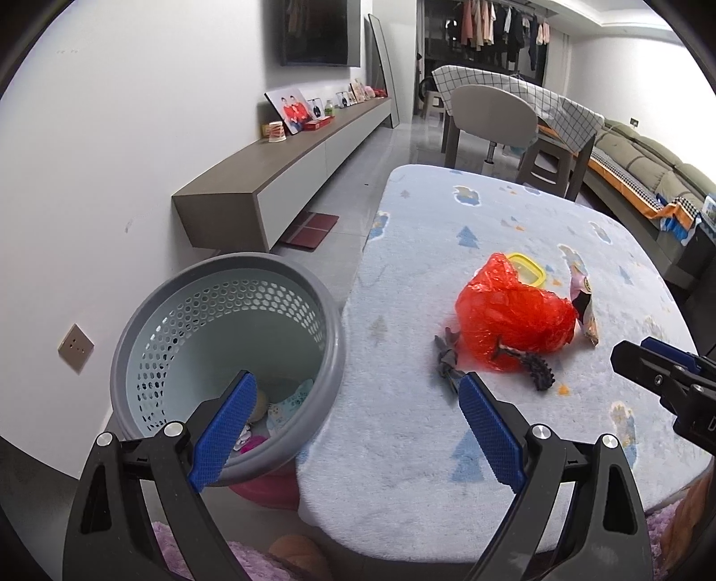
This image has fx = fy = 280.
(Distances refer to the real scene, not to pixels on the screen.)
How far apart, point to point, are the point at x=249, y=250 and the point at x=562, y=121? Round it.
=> approximately 135 centimetres
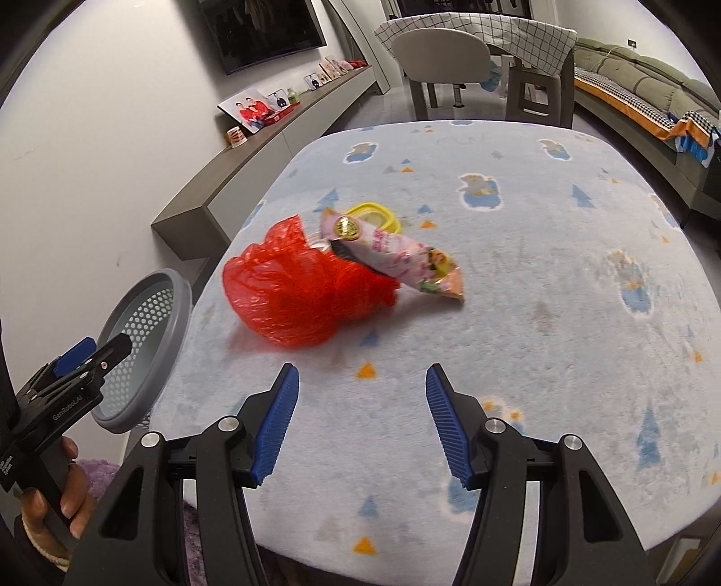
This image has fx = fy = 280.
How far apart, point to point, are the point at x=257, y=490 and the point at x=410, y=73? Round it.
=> approximately 123 centimetres
